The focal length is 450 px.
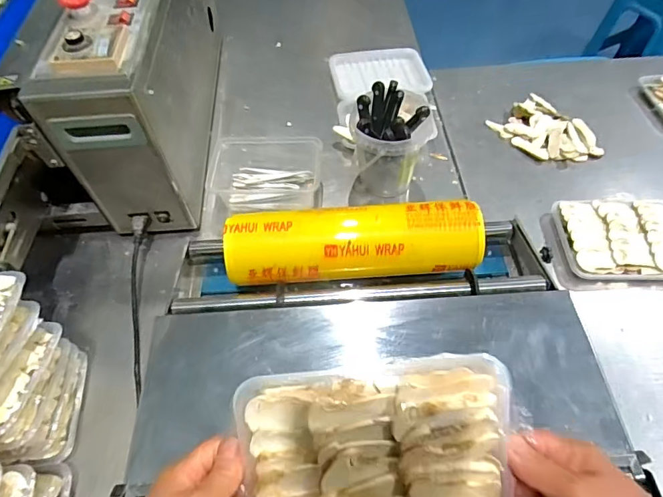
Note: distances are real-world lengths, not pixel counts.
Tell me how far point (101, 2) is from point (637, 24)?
2.08 metres

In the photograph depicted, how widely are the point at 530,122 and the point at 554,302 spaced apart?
433 millimetres

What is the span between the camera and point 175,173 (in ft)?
2.03

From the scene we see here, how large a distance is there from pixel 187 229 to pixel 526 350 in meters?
0.50

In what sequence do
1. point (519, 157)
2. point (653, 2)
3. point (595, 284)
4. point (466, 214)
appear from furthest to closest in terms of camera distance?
point (653, 2)
point (519, 157)
point (595, 284)
point (466, 214)

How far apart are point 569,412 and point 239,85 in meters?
0.81

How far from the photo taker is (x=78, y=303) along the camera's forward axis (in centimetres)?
64.5

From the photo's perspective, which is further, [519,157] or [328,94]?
[328,94]

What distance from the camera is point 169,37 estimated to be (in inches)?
24.57

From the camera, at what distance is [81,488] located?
50.9cm

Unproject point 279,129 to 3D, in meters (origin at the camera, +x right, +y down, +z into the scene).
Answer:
(-0.096, -0.219, 0.830)

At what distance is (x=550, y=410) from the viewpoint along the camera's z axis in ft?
1.42

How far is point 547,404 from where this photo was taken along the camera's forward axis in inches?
17.10

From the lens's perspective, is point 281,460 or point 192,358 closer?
point 281,460

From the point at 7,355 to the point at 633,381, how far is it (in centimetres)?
70.9

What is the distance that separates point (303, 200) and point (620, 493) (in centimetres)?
54.6

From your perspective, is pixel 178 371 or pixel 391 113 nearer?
pixel 178 371

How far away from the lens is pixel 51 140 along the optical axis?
1.759 feet

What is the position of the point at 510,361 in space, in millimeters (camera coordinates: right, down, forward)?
(184, 117, 462)

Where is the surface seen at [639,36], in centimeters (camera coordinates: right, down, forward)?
(126.8, -87.4, 185.0)

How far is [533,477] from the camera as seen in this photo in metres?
0.29

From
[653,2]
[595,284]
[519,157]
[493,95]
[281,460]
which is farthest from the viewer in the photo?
[653,2]

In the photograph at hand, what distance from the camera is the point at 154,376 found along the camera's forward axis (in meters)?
0.47
